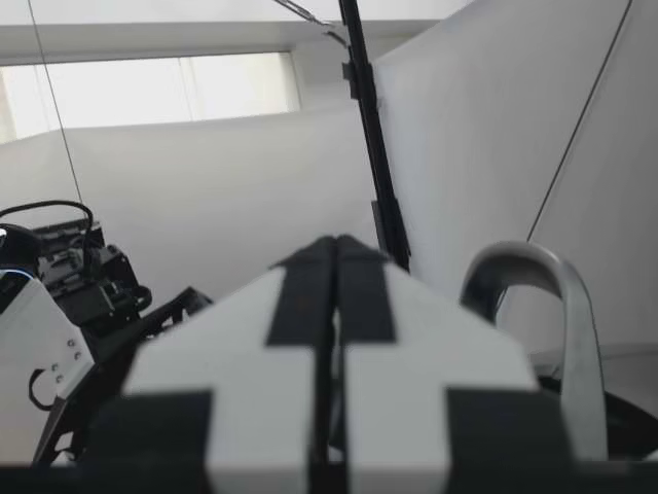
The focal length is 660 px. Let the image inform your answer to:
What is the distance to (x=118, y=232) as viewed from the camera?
95.7 cm

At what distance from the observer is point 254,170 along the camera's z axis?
96.5 cm

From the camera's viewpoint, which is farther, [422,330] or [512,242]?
[512,242]

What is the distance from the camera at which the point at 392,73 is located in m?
0.805

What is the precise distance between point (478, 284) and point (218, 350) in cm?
28.8

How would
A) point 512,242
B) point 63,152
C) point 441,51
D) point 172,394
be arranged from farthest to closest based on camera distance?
point 63,152
point 441,51
point 512,242
point 172,394

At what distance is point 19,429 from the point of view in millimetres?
865

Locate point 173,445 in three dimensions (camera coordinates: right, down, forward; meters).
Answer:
(-0.014, 0.017, 0.060)

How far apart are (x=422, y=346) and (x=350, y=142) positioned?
3.045 feet

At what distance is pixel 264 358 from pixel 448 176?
687mm

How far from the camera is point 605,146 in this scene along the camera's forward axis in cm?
51.2

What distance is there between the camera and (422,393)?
0.066 meters

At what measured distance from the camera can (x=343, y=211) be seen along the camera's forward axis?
981mm

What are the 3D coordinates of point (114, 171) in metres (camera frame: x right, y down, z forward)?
(-0.308, -0.124, 0.955)

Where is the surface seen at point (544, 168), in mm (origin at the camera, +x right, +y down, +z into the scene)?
(195, -79, 584)

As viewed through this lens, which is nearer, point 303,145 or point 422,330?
point 422,330

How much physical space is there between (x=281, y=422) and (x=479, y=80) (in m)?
0.631

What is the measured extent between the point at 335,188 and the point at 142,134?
0.295 m

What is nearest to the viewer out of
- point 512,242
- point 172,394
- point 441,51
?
point 172,394

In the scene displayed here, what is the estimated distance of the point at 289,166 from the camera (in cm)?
97.0

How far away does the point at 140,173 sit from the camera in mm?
958

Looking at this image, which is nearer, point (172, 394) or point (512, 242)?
point (172, 394)

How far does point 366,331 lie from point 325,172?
910 mm
